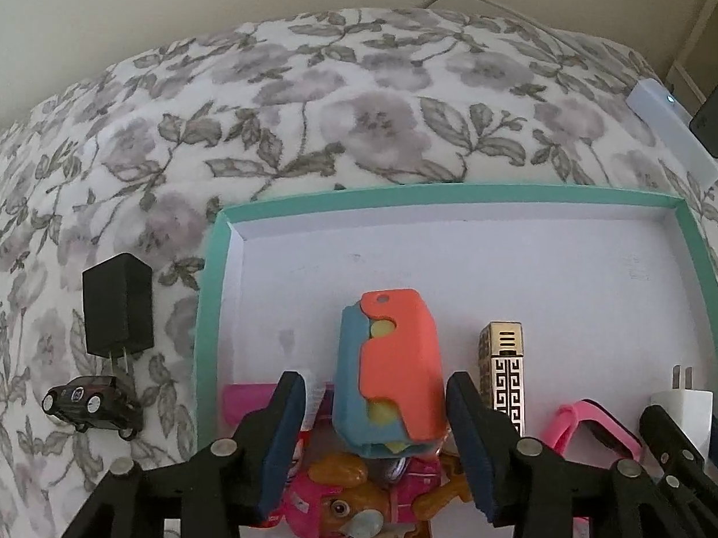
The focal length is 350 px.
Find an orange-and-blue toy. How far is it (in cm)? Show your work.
Pixel: (394, 372)
Opposite edges: (335, 377), (442, 370)
Size in pixels = √((442 - 335)² + (377 - 370)²) = 107 px
True size ≈ 4.1 cm
Distance from the camera = focal length × true size / size in pixels = 350 × 4.1 / 107 = 13.4 cm
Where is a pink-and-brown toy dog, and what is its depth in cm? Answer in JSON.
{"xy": [351, 504], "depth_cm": 11.4}
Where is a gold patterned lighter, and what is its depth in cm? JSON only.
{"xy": [503, 372], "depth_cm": 14.1}
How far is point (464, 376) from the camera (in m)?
0.11
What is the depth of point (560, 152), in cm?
21.1
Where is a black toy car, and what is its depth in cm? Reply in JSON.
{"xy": [92, 403], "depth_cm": 13.3}
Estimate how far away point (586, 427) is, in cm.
14.8
